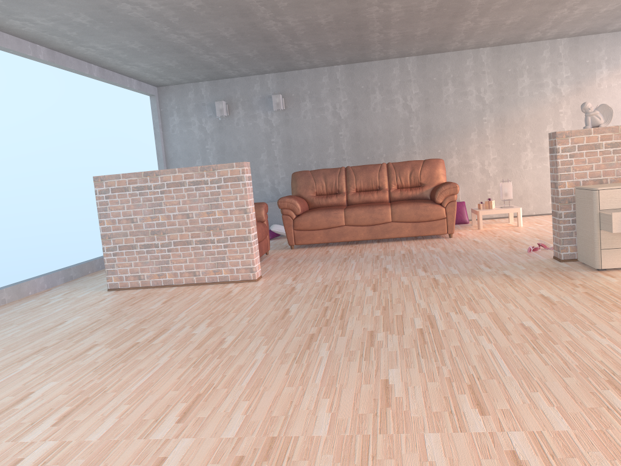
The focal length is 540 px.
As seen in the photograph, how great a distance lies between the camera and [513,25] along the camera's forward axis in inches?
257

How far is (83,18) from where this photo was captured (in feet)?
15.9

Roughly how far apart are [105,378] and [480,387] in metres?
1.74

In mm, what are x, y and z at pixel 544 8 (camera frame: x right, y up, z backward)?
(2571, 2465, -5899)

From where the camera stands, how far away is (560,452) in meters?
1.61

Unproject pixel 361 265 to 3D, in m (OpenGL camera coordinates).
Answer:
(0.49, -0.31, -5.09)

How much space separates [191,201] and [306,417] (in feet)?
10.2

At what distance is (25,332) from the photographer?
3695 mm

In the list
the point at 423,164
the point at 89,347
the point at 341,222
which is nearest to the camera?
the point at 89,347

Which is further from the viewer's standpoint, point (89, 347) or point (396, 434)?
point (89, 347)

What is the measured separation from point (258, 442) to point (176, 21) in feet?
14.6

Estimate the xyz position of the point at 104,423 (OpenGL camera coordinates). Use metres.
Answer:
(-0.81, -0.75, -2.11)

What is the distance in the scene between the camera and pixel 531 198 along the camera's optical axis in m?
7.86

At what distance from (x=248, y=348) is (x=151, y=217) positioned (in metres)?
2.36

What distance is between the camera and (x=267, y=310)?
367cm

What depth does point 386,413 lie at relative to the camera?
197 cm

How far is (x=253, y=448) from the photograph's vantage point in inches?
71.1

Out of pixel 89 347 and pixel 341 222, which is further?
pixel 341 222

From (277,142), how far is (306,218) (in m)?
2.14

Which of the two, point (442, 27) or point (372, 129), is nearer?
point (442, 27)

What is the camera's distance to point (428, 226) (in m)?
6.39

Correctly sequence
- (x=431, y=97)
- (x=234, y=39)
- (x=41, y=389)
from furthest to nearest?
(x=431, y=97), (x=234, y=39), (x=41, y=389)

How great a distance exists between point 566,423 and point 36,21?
513 centimetres
